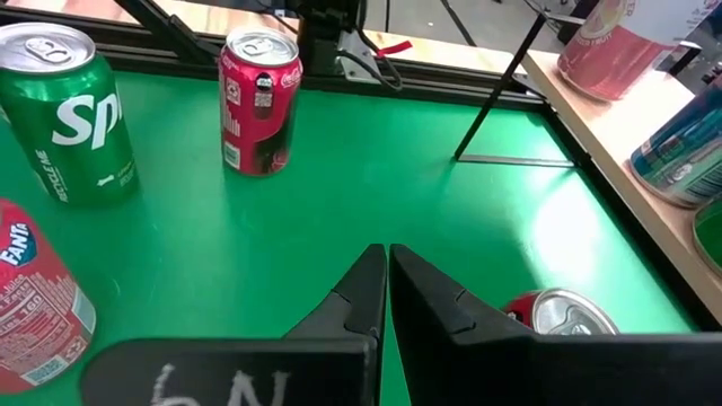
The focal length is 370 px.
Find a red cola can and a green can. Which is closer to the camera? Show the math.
Red cola can: at (260, 63), depth: about 26.5 cm
Green can: at (59, 90), depth: about 21.4 cm
Comparison: 21.4 < 26.5
Closer to the camera: green can
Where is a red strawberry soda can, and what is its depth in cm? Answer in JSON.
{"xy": [633, 32], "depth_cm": 26.0}
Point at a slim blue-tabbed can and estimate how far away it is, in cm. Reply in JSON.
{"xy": [675, 161], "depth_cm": 22.7}
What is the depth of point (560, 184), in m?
0.473
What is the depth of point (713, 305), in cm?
20.2
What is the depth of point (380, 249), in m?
0.102
